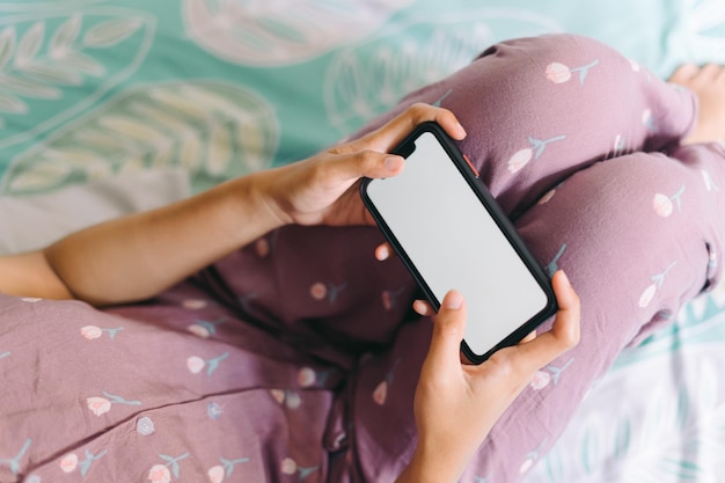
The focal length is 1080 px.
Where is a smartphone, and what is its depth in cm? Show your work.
Pixel: (460, 241)
Opposite edges: (397, 148), (525, 336)
Size in pixels = √((525 − 397)² + (336 − 148)²) = 227 px
True size ≈ 14.5 cm
Distance from the camera = focal length × true size / size in pixels = 1080 × 14.5 / 227 = 69.0 cm
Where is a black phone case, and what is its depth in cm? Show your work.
Pixel: (495, 214)
Opposite edges: (407, 138), (529, 333)
Size in pixels = √((529 − 407)² + (333 − 138)²) = 230 px
True size ≈ 14.4 cm
Distance from the camera = focal length × true size / size in pixels = 1080 × 14.4 / 230 = 67.6 cm
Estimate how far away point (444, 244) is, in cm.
69.4
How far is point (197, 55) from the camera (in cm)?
95.0
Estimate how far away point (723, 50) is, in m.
0.912
